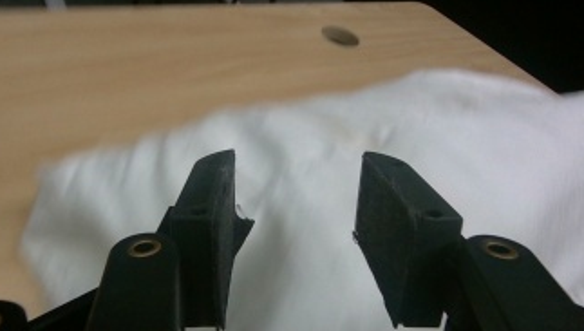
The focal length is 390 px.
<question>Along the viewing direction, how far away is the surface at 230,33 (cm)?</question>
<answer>43.6 cm or so.</answer>
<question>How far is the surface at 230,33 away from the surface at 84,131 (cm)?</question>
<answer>It's about 21.8 cm.</answer>
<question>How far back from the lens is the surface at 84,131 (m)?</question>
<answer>Close to 0.275 m.</answer>
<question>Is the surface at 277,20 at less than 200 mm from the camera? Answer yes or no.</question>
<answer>no</answer>
